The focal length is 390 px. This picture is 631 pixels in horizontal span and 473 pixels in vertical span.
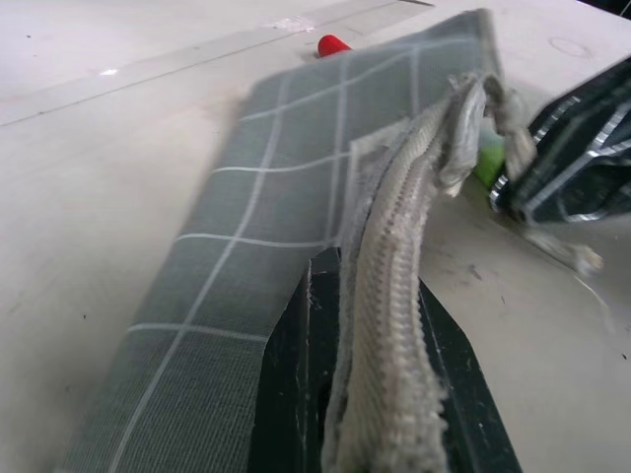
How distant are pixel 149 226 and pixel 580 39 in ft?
1.565

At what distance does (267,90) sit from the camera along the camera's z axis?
19.3cm

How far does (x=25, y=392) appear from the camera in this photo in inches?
4.27

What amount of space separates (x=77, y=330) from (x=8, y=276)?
0.036 meters

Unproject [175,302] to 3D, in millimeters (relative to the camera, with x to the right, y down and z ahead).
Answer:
(-41, 19, 115)

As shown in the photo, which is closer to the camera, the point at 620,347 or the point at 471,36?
the point at 471,36

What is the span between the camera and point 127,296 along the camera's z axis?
133mm

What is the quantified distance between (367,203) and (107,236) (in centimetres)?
12.3

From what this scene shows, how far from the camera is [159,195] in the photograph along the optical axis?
0.168 metres

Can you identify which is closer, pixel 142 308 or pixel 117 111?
pixel 142 308

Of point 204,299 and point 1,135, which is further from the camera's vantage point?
point 1,135

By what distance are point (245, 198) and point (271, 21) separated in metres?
0.239

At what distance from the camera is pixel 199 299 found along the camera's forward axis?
114 millimetres

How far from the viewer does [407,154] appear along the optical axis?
7.3 centimetres

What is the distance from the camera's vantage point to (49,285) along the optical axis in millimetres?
133

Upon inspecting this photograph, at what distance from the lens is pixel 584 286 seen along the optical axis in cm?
16.9

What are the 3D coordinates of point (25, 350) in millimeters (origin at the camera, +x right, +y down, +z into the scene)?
(-89, 35, 117)

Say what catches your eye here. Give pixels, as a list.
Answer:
- highlighter (486,163)
